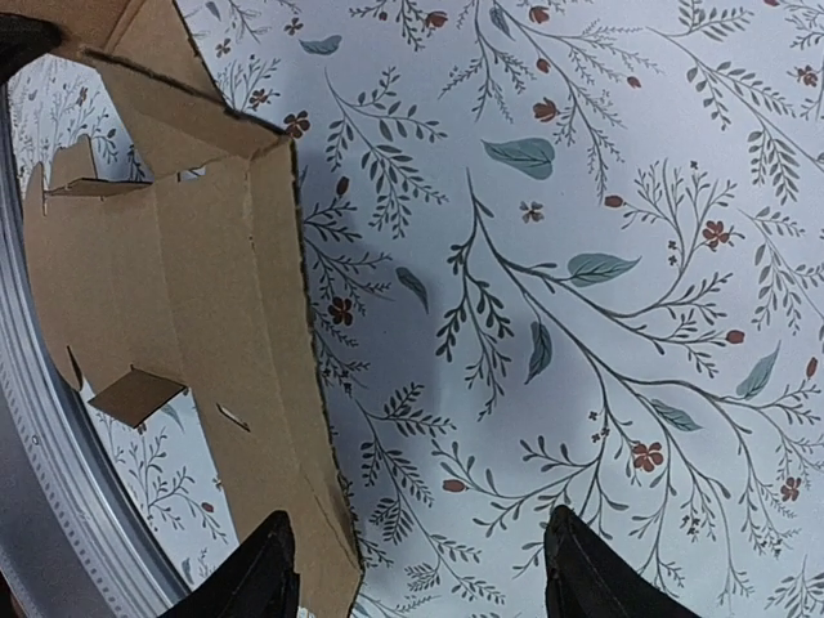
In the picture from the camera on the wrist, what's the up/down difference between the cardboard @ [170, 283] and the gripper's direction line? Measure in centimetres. Go 1.7 centimeters up.
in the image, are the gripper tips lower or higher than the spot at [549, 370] The gripper tips are lower in the image.
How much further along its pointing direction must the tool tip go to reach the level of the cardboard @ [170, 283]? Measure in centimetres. Approximately 11.7 centimeters.
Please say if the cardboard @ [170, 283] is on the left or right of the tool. It's left for the cardboard @ [170, 283].
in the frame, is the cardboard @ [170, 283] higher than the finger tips Yes.
